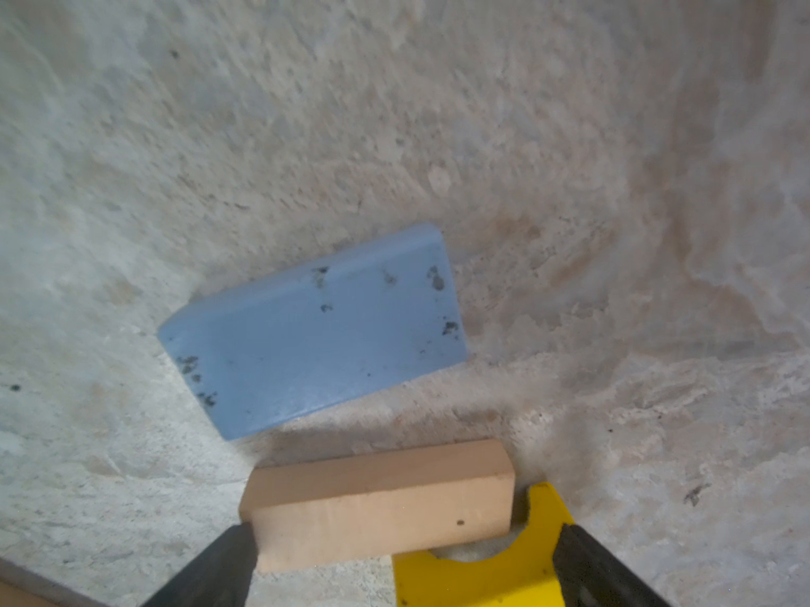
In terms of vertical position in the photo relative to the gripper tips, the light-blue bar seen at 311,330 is further up.
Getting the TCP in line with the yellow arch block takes 0.9 inches right and 0.6 inches down.
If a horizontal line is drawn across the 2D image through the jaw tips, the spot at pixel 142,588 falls below it.
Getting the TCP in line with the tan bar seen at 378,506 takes 0.3 inches left and 0.2 inches up.
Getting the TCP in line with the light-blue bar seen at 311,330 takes 0.7 inches left and 2.2 inches up.
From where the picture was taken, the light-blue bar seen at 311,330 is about 2.9 inches away.
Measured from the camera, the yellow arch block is 3.9 inches away.
